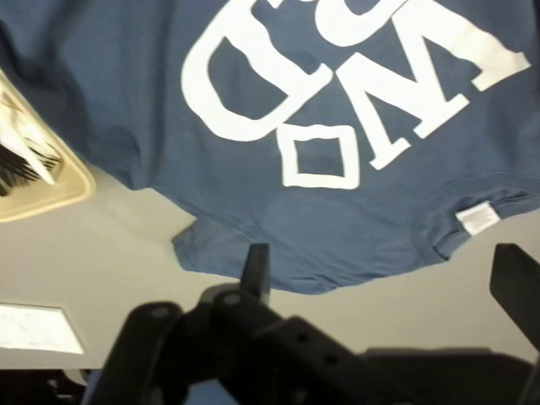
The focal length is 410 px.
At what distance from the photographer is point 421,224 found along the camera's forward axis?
45.0 cm

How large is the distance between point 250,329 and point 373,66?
0.299 metres

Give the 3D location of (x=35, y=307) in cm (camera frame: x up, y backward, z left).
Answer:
(-16.3, -67.0, 36.3)

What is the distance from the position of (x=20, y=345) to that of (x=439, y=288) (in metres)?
0.713

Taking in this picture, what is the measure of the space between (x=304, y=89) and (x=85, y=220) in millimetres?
321

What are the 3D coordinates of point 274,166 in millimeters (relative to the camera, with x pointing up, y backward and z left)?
(37, -418, -5)

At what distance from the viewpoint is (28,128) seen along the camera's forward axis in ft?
1.354

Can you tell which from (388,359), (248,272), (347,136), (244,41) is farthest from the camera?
(347,136)

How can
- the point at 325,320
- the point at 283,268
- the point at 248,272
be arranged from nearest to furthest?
the point at 248,272
the point at 283,268
the point at 325,320

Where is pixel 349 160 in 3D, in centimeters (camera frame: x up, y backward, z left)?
(4.1, -40.3, -7.9)

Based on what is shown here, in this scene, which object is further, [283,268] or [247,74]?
[283,268]

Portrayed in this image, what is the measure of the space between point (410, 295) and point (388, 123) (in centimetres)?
27.9

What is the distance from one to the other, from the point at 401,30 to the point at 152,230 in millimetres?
359

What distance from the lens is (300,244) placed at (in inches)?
19.11

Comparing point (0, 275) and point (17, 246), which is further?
point (0, 275)

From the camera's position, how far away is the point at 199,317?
0.381 ft

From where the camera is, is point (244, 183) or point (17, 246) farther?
point (17, 246)

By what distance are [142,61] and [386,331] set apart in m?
0.489

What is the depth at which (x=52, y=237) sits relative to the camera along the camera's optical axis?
1.804 feet

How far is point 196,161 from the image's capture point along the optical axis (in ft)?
1.438

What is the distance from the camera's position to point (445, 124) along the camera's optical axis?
36.1 cm

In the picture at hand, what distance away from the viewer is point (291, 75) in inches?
14.24

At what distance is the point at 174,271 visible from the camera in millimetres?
567
